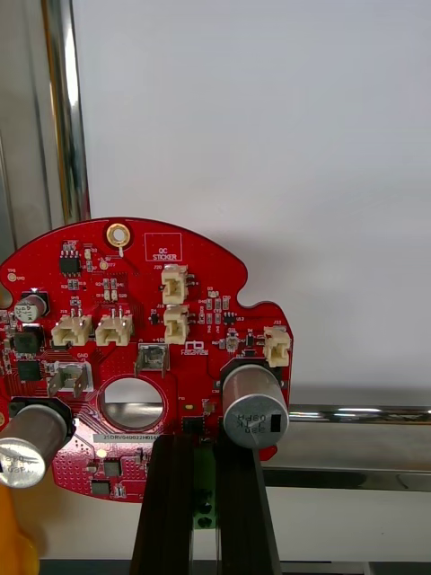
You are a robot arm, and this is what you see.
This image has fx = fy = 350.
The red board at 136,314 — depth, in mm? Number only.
96
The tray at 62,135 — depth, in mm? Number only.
133
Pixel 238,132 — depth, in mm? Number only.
136
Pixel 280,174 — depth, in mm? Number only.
141
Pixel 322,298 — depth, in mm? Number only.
156
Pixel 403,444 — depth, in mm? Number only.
161
